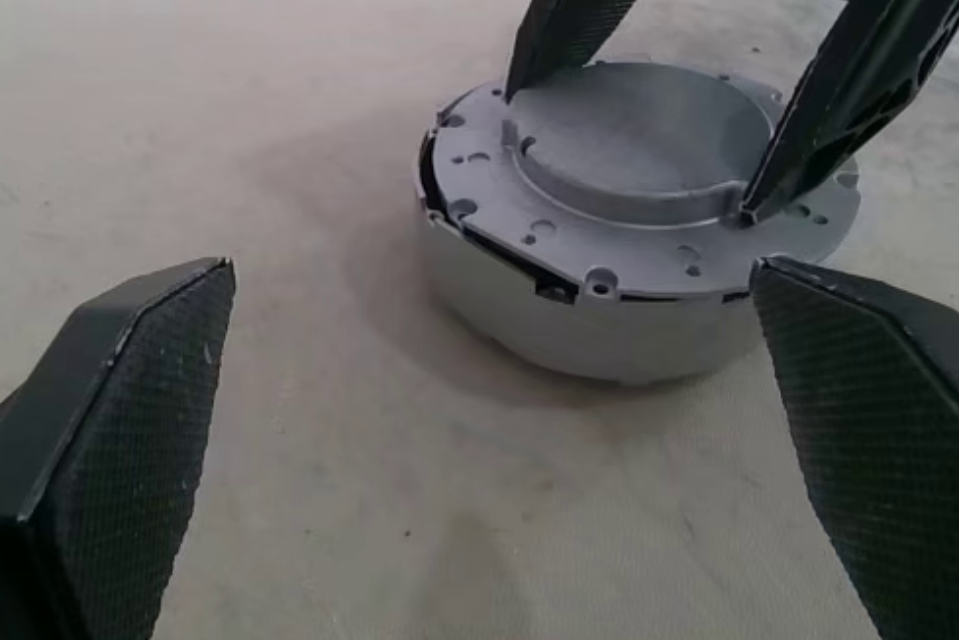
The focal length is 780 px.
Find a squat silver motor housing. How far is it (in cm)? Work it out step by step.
Position in the image: (587, 242)
Endpoints: (420, 223), (852, 223)
Apparent size = 852 - 420 = 432 px
Physical size ≈ 9.0 cm
Depth = focal length × physical size / apparent size = 780 × 9.0 / 432 = 16.2 cm
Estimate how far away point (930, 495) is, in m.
0.07
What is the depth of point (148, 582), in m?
0.07
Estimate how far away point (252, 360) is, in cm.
17.3
